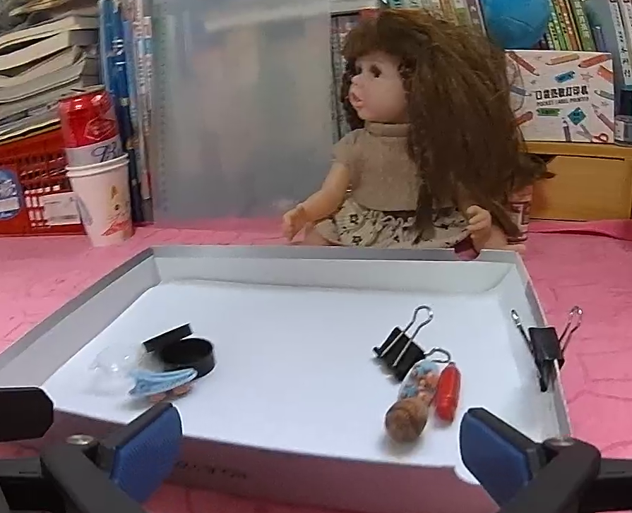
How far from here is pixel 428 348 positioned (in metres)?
0.32

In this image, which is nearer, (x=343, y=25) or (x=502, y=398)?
(x=502, y=398)

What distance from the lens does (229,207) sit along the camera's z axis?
61.4 centimetres

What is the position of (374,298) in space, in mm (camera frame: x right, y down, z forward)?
(44, 31, 391)

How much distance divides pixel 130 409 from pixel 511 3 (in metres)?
0.51

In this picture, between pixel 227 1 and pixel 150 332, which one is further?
pixel 227 1

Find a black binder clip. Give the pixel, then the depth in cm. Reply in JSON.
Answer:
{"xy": [400, 348], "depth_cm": 30.0}

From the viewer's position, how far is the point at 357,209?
505mm

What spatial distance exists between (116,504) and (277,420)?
0.668ft

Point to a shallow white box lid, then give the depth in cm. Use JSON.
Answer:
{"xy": [502, 288], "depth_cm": 37.4}

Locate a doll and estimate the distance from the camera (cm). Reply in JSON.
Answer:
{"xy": [403, 147], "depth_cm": 46.3}

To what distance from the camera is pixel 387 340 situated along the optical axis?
31.2 centimetres

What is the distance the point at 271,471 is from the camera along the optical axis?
7.81 inches

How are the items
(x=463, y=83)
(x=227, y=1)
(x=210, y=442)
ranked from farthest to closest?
(x=227, y=1) > (x=463, y=83) > (x=210, y=442)

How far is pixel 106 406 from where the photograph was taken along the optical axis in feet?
0.92

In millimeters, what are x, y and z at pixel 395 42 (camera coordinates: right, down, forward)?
(67, -182, 419)

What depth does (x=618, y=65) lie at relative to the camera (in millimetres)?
475

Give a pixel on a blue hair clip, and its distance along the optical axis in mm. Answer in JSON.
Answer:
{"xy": [163, 381], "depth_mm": 283}

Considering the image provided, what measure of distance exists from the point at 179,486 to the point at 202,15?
0.54 m

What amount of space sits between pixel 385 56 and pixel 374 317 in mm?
227

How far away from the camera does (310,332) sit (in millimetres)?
351
